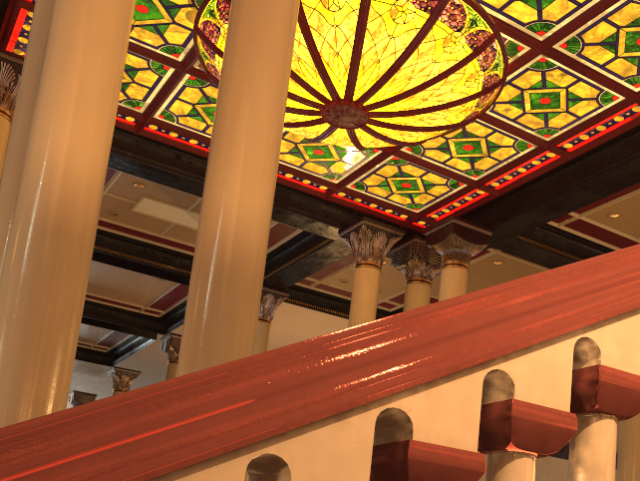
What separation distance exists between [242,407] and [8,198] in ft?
13.9

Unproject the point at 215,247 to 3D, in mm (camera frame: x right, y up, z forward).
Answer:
(-497, -45, 4272)

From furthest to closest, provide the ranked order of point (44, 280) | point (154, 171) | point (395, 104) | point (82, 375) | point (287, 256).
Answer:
point (82, 375)
point (287, 256)
point (154, 171)
point (395, 104)
point (44, 280)

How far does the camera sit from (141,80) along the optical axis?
9.72 metres

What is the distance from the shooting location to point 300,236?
13.0m

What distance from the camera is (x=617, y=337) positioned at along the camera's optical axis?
1033 mm

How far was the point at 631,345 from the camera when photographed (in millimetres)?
1041

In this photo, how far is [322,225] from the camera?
468 inches

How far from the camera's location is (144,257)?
14.1 m

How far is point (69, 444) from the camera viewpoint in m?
0.73

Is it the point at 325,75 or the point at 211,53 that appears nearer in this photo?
the point at 325,75

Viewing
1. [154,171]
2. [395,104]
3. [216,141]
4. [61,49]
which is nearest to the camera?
[61,49]

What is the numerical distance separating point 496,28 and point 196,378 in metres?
7.64

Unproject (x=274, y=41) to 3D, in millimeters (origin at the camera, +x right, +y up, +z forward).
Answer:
(-236, 974, 4711)

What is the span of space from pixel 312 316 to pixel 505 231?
653 cm

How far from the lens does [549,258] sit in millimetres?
12046

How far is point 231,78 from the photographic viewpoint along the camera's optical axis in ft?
15.2

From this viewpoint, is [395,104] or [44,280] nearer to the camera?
[44,280]

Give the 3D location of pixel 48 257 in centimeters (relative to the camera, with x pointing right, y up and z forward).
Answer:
(-115, -9, 383)

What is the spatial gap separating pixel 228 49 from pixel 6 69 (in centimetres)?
497

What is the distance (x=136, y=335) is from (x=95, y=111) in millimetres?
15702

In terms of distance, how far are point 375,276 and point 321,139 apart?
9.03ft

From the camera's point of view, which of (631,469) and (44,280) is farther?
(631,469)
